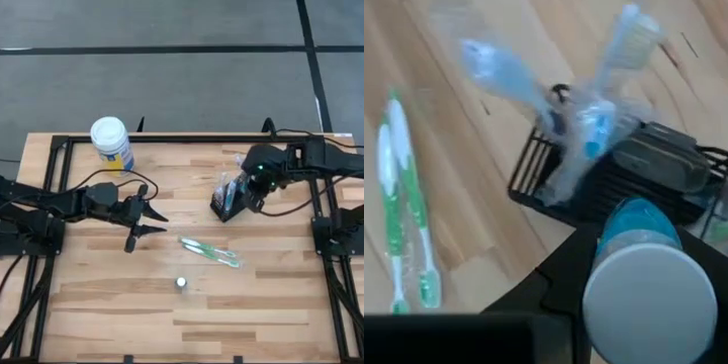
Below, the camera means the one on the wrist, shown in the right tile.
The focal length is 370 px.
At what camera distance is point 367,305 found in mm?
328

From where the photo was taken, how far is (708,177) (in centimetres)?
21.9

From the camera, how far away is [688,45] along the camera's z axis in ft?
1.025

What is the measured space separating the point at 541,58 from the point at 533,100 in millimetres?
187

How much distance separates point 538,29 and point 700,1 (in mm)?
147

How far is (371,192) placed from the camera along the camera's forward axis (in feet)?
1.109

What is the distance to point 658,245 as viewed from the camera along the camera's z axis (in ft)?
0.212

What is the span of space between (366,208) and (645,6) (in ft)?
0.981

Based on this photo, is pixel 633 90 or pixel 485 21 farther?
pixel 485 21

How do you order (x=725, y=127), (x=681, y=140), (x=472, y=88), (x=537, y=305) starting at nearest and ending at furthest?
(x=537, y=305)
(x=681, y=140)
(x=725, y=127)
(x=472, y=88)

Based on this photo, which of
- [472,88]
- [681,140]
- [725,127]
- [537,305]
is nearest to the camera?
[537,305]

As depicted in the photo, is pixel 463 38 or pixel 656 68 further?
pixel 463 38

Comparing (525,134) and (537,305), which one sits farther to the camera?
(525,134)

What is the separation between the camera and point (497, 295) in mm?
313

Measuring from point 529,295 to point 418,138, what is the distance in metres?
0.296

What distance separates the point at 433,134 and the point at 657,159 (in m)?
0.202

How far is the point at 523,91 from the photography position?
14.7cm

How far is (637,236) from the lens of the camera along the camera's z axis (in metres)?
0.074

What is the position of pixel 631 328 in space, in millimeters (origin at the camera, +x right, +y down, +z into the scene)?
(15, 26, 64)

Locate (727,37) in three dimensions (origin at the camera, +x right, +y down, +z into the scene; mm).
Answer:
(160, -128, 308)

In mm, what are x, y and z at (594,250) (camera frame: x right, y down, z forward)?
(11, 16, 86)

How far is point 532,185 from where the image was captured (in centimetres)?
31.7

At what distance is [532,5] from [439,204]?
0.637 ft
